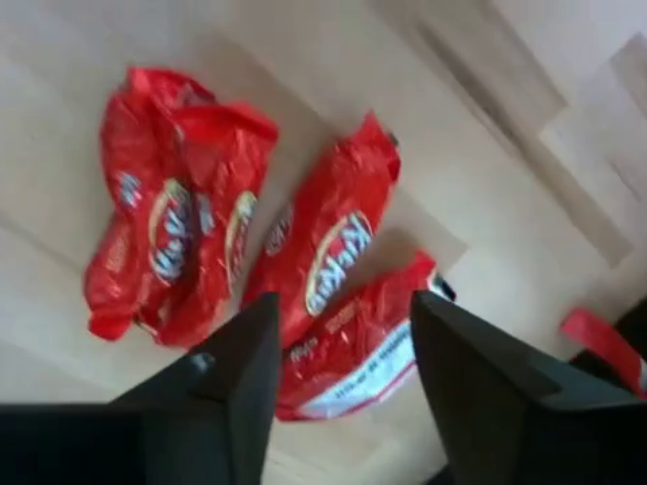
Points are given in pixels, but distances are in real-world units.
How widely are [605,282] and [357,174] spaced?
4.85 inches

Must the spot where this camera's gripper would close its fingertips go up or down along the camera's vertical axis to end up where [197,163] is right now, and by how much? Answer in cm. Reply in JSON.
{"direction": "up", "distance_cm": 4.0}

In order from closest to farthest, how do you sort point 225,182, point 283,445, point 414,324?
point 414,324
point 225,182
point 283,445

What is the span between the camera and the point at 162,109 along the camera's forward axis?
11.7 centimetres

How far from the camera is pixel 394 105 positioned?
0.462 ft

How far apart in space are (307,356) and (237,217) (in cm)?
5.6

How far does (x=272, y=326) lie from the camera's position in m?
0.09

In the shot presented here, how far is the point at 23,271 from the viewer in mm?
147

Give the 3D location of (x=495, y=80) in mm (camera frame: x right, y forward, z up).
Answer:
(55, 142, 52)

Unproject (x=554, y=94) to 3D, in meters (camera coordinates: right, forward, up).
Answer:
(0.077, 0.146, 0.049)

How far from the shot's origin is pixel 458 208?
0.16 m

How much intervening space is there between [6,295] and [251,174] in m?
0.10

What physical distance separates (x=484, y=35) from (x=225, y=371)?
0.415 ft

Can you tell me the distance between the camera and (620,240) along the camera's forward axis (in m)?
0.17

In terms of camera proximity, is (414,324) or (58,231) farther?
(58,231)

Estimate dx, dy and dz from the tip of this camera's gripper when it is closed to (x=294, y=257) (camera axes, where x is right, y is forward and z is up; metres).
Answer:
(-0.017, 0.025, 0.013)

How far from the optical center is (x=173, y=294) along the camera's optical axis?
13.8cm

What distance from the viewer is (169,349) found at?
167mm

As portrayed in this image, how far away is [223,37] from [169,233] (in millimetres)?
60

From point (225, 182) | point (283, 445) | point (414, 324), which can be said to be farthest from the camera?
point (283, 445)

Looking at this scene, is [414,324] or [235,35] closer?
[414,324]

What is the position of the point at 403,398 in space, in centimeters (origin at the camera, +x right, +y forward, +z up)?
(3.5, 19.3, -6.8)

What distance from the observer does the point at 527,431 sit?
0.06 m

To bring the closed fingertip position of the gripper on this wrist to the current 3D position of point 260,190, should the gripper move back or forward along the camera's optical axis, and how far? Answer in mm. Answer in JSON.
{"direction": "forward", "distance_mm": 25}

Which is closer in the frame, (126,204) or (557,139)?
(126,204)

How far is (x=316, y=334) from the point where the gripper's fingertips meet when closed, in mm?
49

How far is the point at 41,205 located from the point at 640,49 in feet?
0.66
